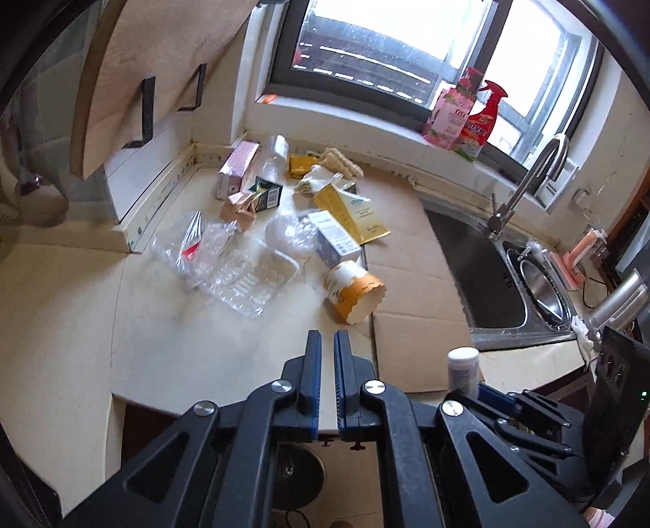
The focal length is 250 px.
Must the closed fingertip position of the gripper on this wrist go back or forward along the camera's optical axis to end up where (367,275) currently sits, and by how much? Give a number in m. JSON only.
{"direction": "forward", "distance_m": 0.135}

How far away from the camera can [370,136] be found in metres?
0.530

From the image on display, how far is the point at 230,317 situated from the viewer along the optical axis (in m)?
0.259

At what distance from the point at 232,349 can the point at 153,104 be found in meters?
0.278

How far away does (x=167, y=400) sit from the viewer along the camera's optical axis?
18.3cm

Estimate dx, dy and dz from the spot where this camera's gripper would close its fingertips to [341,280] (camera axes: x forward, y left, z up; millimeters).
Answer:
(141, -19, 29)

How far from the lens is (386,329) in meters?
0.290

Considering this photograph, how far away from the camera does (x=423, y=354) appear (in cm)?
27.8

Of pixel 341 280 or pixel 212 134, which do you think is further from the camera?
pixel 212 134

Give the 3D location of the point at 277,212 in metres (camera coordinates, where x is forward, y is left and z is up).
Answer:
(0.390, 0.074, 0.101)

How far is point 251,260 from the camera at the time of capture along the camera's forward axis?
1.033ft

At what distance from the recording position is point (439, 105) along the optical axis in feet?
1.645

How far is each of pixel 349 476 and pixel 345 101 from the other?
49.92 inches

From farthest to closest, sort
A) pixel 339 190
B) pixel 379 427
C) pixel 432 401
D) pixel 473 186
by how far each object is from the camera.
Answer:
pixel 473 186 > pixel 339 190 > pixel 432 401 > pixel 379 427

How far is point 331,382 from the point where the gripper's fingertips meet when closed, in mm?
133

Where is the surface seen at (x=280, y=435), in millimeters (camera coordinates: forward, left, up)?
(68, 14, -52)

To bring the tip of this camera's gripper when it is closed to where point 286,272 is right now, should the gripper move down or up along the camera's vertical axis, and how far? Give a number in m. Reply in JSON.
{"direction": "up", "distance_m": 0.038}

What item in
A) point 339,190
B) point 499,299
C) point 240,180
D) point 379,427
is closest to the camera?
point 379,427

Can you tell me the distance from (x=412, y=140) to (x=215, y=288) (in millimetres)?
561

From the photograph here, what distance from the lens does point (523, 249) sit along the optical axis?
2.123ft

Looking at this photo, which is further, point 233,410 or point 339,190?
point 339,190

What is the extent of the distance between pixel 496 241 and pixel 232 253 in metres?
0.687

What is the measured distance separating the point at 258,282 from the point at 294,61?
62.1cm

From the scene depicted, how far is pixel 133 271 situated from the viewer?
0.835ft

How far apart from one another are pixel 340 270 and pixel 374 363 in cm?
11.1

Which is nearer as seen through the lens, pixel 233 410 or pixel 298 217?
pixel 233 410

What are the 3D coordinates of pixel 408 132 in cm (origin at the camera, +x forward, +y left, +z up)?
(57.2, -23.1, 38.9)
